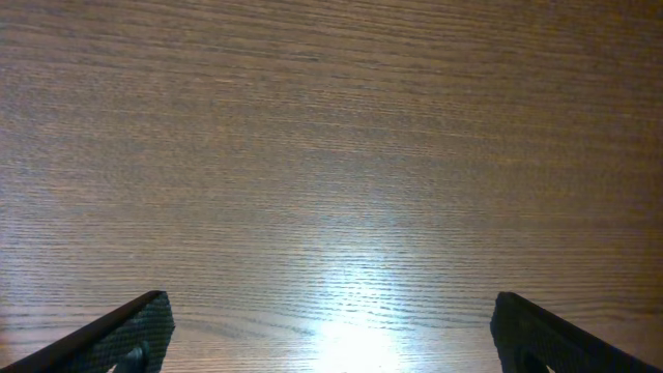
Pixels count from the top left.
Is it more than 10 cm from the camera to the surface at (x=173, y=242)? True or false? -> true
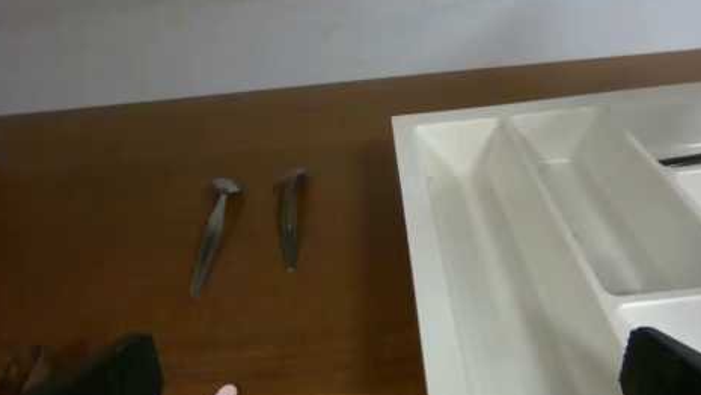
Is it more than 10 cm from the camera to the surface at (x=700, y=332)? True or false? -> true
